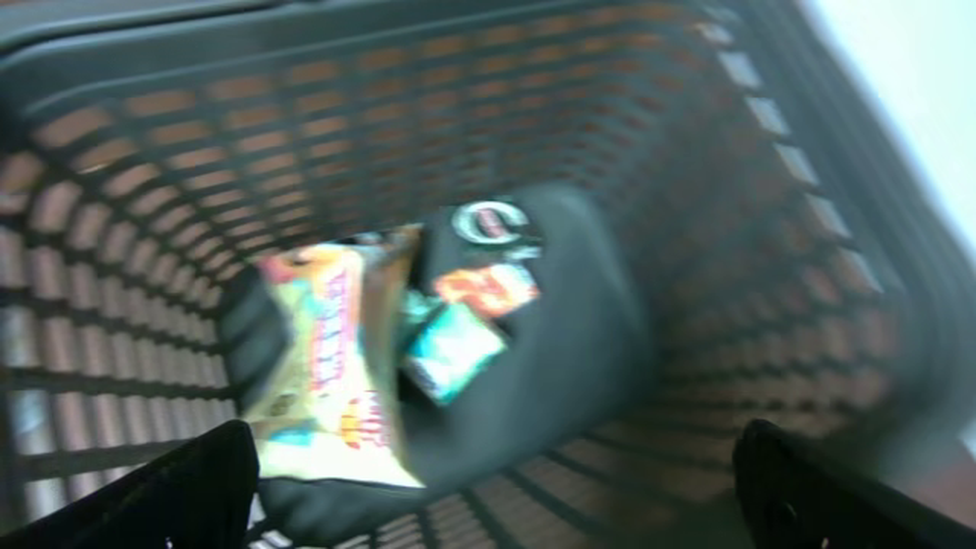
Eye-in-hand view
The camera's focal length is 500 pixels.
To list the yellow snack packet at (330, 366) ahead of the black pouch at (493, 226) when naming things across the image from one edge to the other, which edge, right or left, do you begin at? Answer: Left
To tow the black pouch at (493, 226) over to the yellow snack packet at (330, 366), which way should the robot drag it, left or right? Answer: Left
